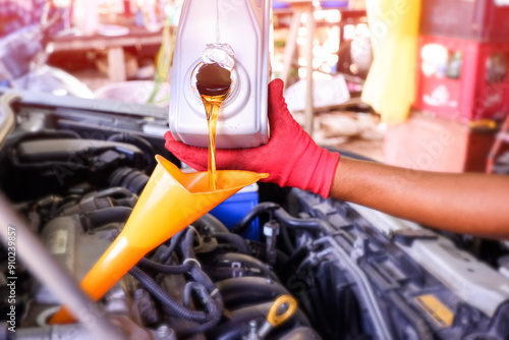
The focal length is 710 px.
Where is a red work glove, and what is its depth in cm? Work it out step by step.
Position in the image: (275, 155)
Endpoints: (167, 143), (338, 159)
Size in the image = sqrt((338 - 167)^2 + (159 - 143)^2) = 172 px
Physical size: about 19.9 cm
Depth = focal length * physical size / size in the image = 710 * 19.9 / 172 = 82.1 cm
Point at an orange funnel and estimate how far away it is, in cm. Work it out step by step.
Position in the image: (158, 220)
Endpoints: (50, 322), (247, 171)
Size in the image = sqrt((247 - 50)^2 + (322 - 171)^2) = 248 px
Physical size: about 26.2 cm
Depth = focal length * physical size / size in the image = 710 * 26.2 / 248 = 75.0 cm
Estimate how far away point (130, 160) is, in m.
1.202
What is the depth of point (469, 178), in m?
0.848
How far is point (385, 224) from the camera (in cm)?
104.7
